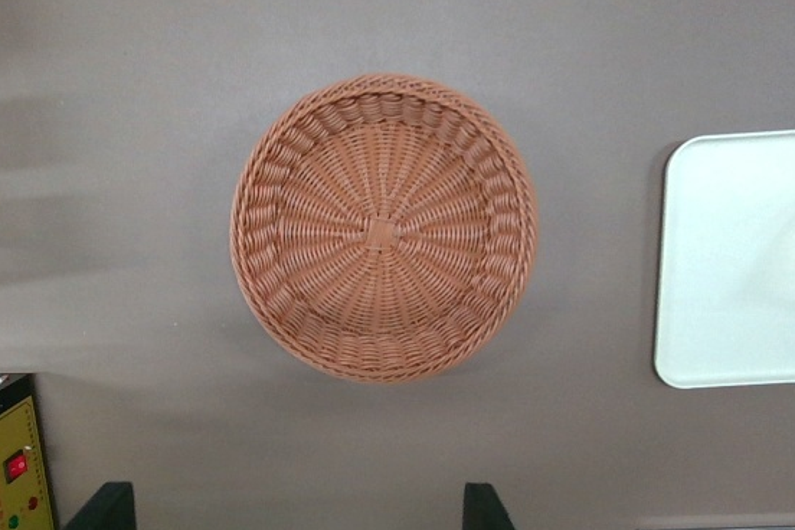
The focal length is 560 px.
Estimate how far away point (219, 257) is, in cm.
59.9
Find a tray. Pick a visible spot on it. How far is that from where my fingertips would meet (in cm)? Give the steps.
Where the fingertips would meet: at (303, 491), depth ≈ 16.3 cm
Tray: at (732, 261), depth ≈ 58.1 cm
Forward = object depth − fingertip depth = 58.1 − 16.3 = 41.8 cm
Right of the fingertips ≈ 41.7 cm
Down from the fingertips ≈ -10.6 cm
Straight-line distance = √(forward² + right² + down²) = √(41.8² + 41.7² + (-10.6)²) = 60.0 cm
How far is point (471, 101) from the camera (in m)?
0.505
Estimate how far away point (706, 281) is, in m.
0.587
